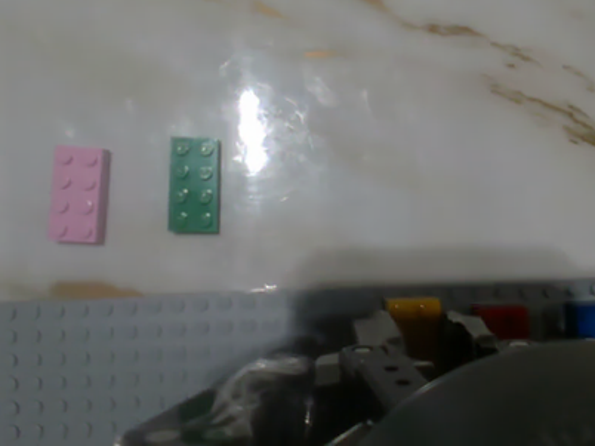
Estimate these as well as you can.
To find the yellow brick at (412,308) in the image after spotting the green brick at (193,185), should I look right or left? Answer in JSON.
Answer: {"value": "right"}
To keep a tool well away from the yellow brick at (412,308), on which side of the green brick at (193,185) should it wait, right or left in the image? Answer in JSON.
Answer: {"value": "left"}
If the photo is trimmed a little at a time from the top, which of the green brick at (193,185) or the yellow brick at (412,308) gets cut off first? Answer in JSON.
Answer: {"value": "the green brick"}
